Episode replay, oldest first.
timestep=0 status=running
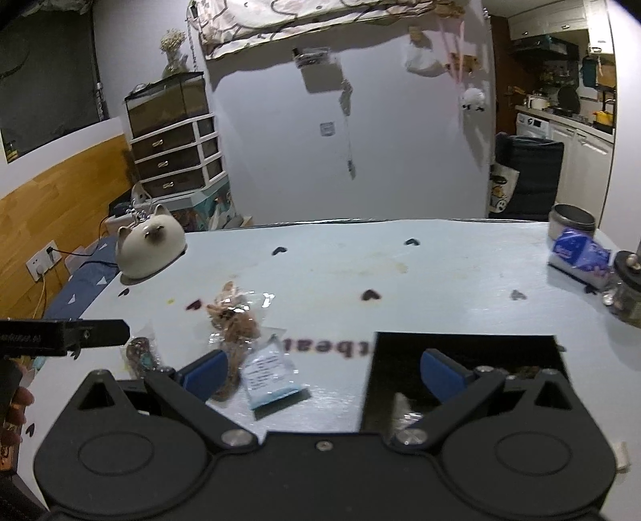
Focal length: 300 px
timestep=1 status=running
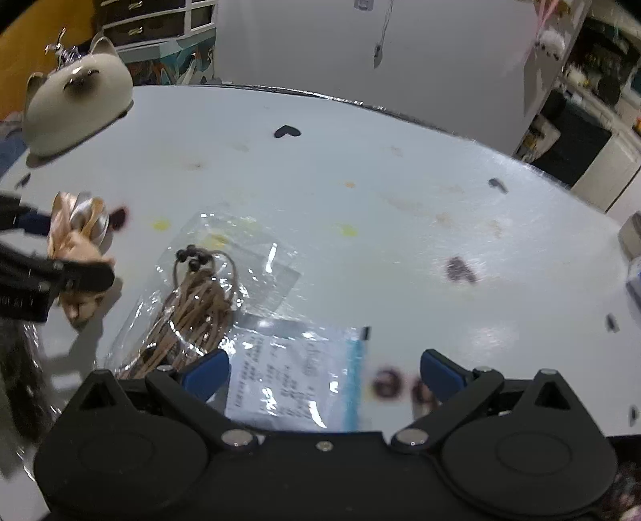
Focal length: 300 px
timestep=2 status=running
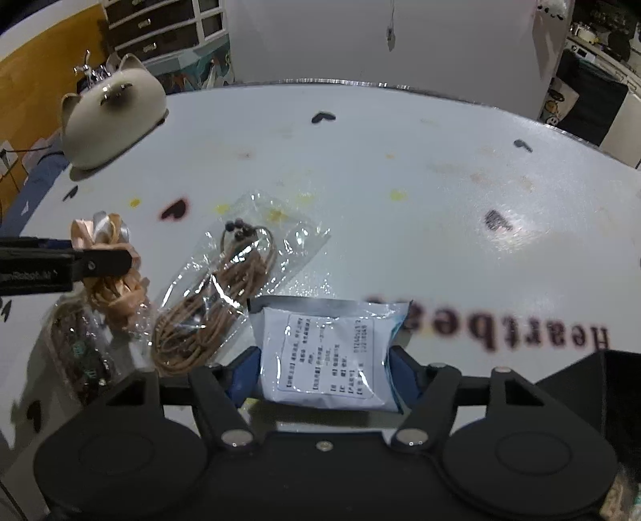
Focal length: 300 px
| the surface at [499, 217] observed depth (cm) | 23.5 |
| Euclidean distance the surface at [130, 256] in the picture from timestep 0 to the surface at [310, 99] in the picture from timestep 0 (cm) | 89.4 |
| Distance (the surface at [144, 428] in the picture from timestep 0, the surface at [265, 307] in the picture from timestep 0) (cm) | 40.7 |
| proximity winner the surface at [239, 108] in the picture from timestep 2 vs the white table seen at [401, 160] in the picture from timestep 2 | white table seen at [401, 160] in the picture from timestep 2 |
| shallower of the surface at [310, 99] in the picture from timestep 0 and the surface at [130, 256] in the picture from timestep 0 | surface at [130, 256] in the picture from timestep 0 |
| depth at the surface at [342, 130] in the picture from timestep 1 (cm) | 31.9 |
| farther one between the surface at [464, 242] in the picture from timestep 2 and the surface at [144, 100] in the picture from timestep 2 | surface at [144, 100] in the picture from timestep 2 |
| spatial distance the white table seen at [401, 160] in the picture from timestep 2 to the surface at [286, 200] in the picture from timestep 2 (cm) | 12.3 |
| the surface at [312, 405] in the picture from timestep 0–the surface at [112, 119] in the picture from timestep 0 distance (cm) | 162.0 |
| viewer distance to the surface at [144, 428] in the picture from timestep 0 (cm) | 5.1 |
